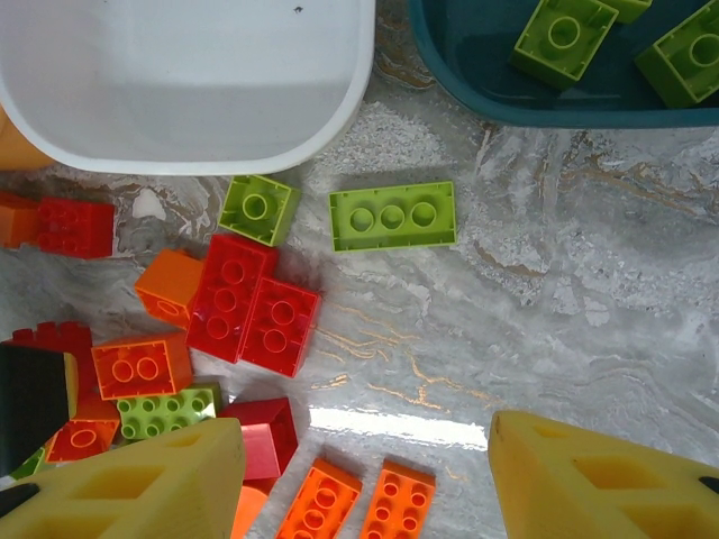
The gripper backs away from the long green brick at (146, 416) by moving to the right.
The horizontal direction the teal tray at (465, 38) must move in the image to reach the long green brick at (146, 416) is left.
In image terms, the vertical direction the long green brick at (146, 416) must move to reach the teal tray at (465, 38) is up.
